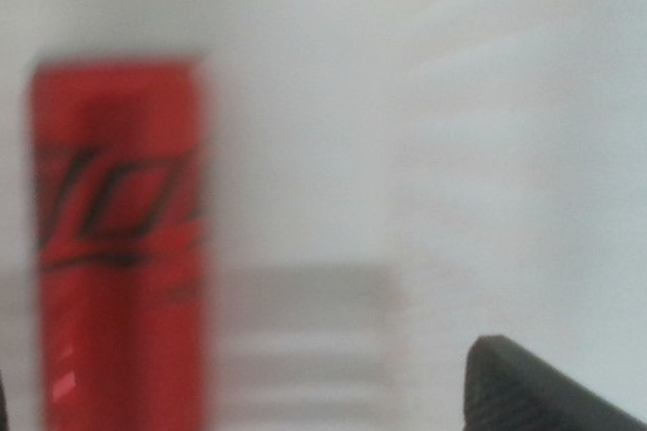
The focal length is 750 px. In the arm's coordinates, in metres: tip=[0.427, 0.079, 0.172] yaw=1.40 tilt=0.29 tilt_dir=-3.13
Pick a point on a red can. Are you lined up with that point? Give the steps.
Red can: at (115, 272)
Where the gripper would land: (254, 276)
Offset right in the image ≈ -0.034 m
Offset up in the image ≈ 0.010 m
Image right, in the arm's axes = (cos(yaw), sin(yaw)) = (cos(1.40), sin(1.40)) = (0.170, 0.985)
Image up, in the arm's axes = (-sin(yaw), cos(yaw)) = (-0.985, 0.170)
Move = offset right · image right + offset up · image up = -0.034 · (0.170, 0.985) + 0.010 · (-0.985, 0.170) = (-0.016, -0.032) m
New position = tip + move = (0.427, 0.079) + (-0.016, -0.032) = (0.411, 0.047) m
Distance to move = √((-0.016)² + (-0.032)²) = 0.036 m
Lined up (within 0.02 m)? 0.036 ≥ 0.02, so no
